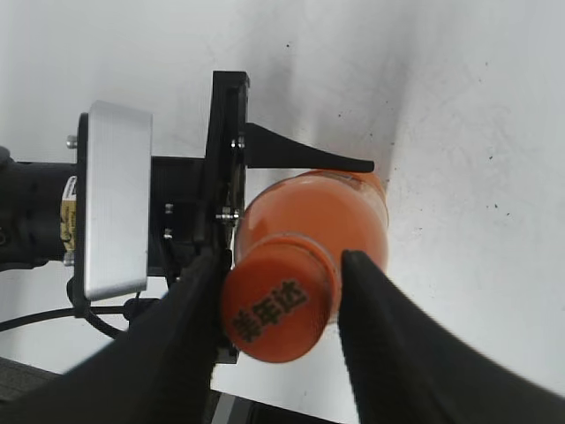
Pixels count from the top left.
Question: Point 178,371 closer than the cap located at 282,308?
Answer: Yes

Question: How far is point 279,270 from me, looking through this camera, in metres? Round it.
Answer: Point 279,270 sits about 0.11 metres away.

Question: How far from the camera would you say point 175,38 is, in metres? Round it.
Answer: Maybe 0.37 metres.

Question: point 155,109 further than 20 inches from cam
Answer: No

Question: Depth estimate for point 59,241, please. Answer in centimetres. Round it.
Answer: Around 23 centimetres.

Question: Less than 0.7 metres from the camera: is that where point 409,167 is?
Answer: Yes

